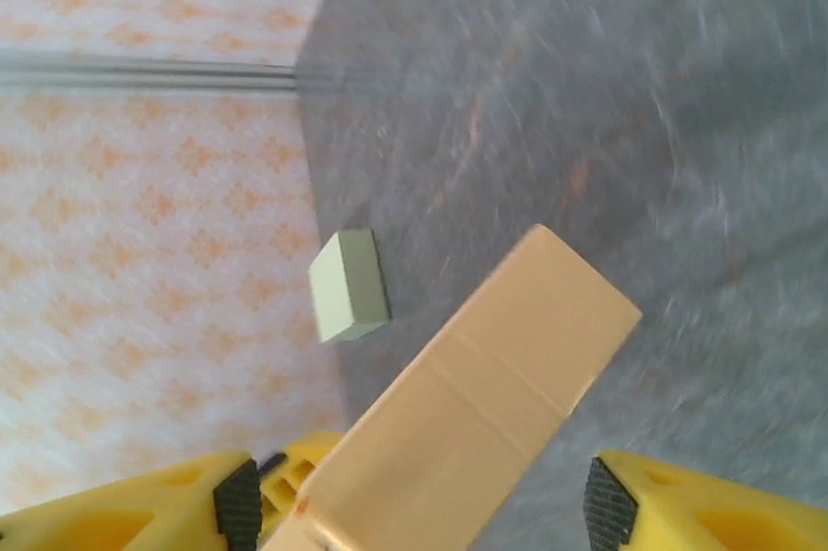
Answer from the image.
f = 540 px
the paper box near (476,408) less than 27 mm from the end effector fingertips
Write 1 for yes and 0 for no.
0
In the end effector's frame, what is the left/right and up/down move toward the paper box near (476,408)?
right 14 mm, then down 20 mm
